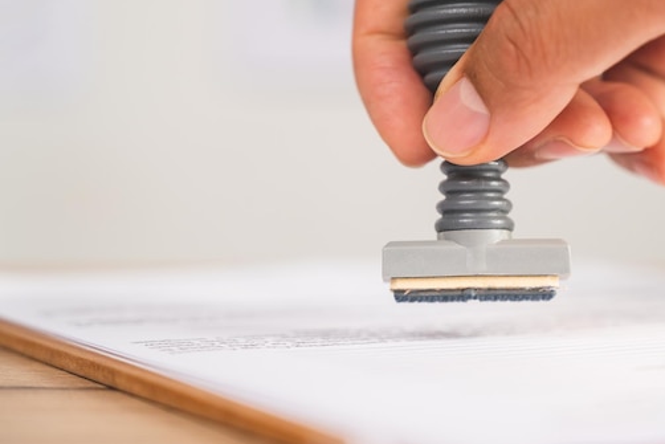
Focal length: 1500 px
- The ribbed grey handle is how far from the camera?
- About 354 mm
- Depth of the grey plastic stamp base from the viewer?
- About 339 mm
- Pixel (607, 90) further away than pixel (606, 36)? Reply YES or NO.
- YES
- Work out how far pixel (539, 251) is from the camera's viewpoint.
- About 336 mm
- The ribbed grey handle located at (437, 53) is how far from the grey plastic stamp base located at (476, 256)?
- About 50 mm
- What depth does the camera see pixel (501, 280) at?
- About 340 mm
